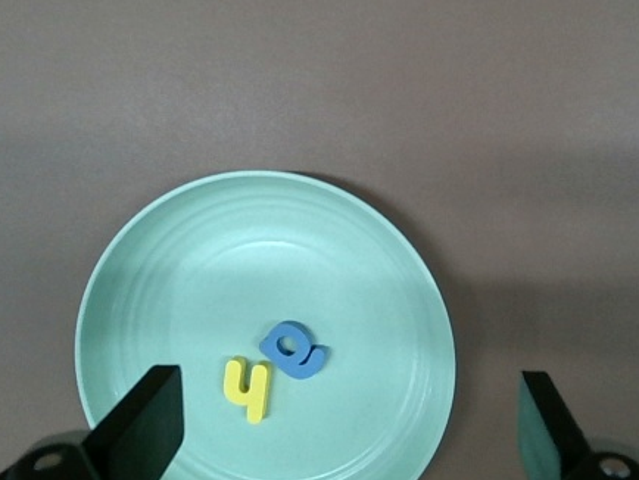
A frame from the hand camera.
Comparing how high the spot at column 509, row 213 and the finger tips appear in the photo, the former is higher.
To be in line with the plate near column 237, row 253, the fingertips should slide 7.2 centimetres to the left.
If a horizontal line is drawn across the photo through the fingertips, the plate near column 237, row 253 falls above it.
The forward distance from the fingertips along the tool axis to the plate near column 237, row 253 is 14.9 centimetres.
